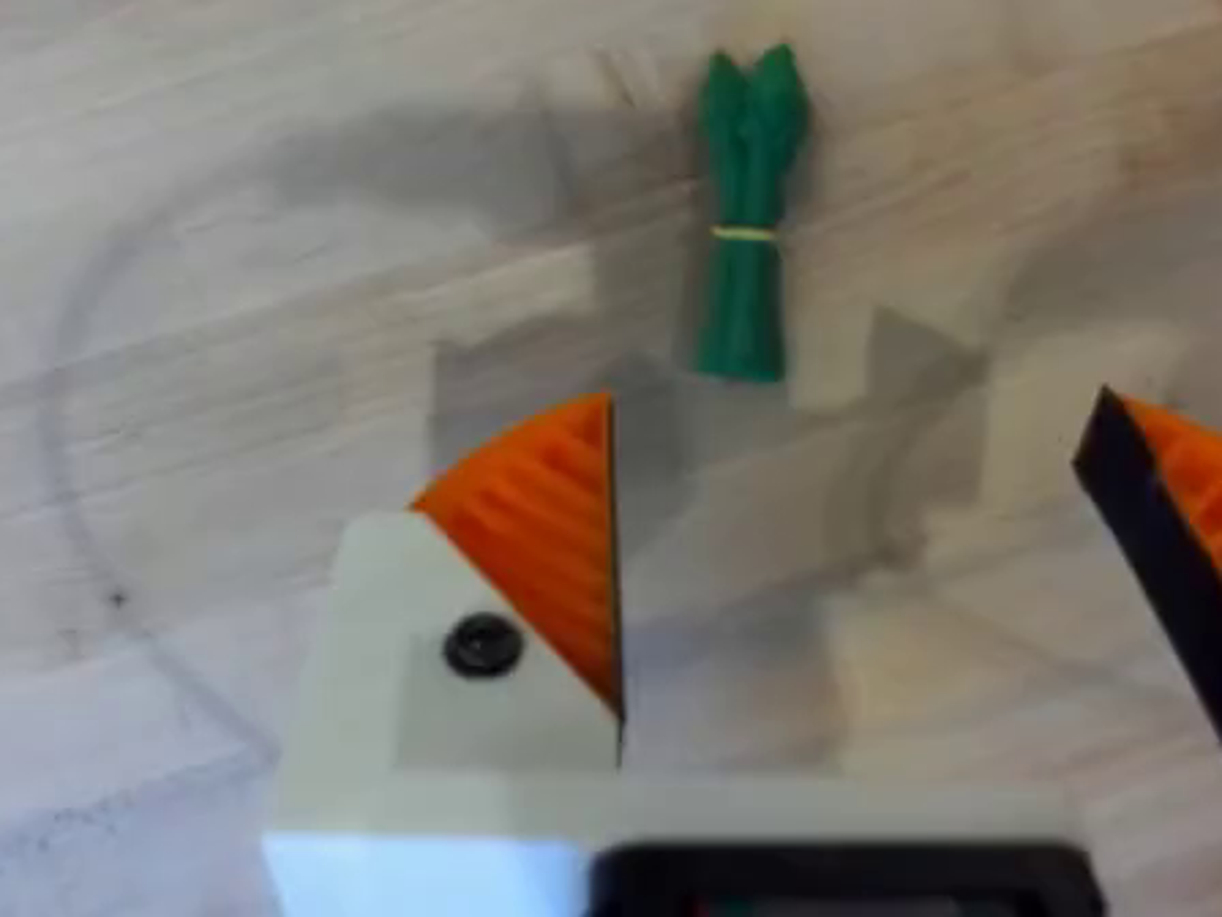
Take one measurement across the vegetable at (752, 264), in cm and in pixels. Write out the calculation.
Real span ~ 10.3 cm
Opposite edges: (752, 61), (752, 380)
Span in pixels = 380 - 61 = 319 px
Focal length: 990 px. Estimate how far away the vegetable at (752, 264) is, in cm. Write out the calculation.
Depth = focal length * real span / span in pixels = 990 * 10.3 / 319 = 32.0 cm
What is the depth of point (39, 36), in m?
0.314
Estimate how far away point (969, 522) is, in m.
0.357
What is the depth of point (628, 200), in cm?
33.5
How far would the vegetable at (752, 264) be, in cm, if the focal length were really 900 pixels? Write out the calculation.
Depth = focal length * real span / span in pixels = 900 * 10.3 / 319 = 29.1 cm
